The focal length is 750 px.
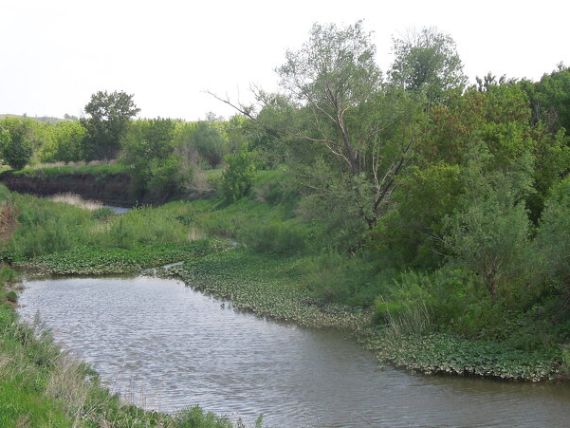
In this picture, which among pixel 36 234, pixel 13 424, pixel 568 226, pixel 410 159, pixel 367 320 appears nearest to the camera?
pixel 13 424

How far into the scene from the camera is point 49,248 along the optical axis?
41533mm

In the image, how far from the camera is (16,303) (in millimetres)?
27085

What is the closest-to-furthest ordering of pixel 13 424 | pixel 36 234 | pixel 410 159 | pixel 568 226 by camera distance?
pixel 13 424 < pixel 568 226 < pixel 410 159 < pixel 36 234

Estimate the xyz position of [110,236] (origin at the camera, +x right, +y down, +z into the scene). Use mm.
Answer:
(-10366, 1362, 44813)

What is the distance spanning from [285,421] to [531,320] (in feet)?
27.7

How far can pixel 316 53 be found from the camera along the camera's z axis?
100 ft

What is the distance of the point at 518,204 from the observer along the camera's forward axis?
71.5ft

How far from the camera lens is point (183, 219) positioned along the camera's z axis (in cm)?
5550

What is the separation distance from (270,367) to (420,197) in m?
9.43

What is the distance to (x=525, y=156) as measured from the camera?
2303 cm

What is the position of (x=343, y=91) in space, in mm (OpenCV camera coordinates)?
(2432, -5040, 30894)

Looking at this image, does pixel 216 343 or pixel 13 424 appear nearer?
pixel 13 424

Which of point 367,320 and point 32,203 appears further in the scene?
point 32,203

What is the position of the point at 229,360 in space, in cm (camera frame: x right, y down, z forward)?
(-150, 398, 2037)

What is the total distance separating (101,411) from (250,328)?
12.8 m

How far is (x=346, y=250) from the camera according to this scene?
31.5 m

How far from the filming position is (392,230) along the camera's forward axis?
1060 inches

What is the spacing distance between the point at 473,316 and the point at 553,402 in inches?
192

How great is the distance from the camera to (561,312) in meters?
19.8

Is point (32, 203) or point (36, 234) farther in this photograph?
point (32, 203)

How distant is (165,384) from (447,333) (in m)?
8.09

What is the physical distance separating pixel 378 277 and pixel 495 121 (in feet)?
23.0
